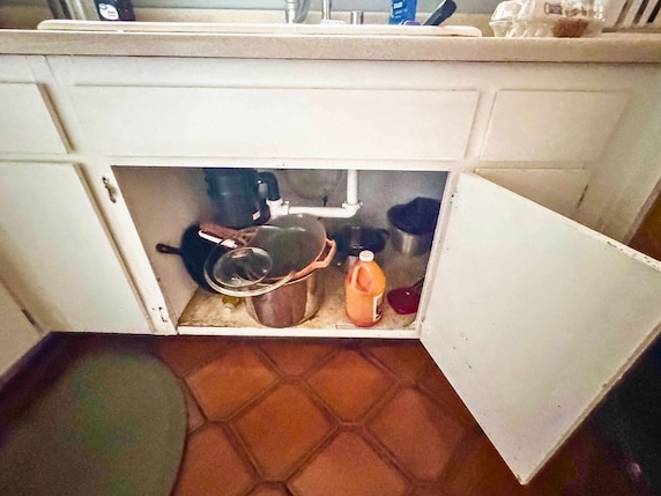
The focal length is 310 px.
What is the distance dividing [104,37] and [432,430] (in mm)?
1088

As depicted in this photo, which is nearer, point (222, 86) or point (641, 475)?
point (222, 86)

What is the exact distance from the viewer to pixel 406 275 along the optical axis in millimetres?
1127

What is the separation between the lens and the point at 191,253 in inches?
38.0

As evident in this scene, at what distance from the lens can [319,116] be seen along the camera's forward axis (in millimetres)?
604

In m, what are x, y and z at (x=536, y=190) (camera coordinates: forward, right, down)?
(0.68, 0.46, -0.13)

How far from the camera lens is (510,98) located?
573 millimetres

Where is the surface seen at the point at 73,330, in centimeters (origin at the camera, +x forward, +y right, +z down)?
(94, -75, 24)

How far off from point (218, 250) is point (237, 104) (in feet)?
1.61

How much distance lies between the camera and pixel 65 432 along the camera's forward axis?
806 millimetres

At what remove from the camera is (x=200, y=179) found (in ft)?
3.46

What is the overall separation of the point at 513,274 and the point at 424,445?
0.50m

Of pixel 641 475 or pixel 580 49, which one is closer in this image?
pixel 580 49

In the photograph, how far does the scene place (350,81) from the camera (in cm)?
57

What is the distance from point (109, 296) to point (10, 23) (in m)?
0.95

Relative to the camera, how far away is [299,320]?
96 centimetres

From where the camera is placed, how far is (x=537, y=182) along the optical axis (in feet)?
2.19

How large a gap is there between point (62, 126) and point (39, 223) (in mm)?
260

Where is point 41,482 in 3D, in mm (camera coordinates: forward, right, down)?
(726, -646, 524)

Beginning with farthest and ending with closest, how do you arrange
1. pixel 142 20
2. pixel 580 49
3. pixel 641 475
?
pixel 142 20, pixel 641 475, pixel 580 49

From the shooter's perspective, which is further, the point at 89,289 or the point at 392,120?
the point at 89,289

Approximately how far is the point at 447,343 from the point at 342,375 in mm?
321

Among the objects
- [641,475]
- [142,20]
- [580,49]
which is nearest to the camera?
[580,49]
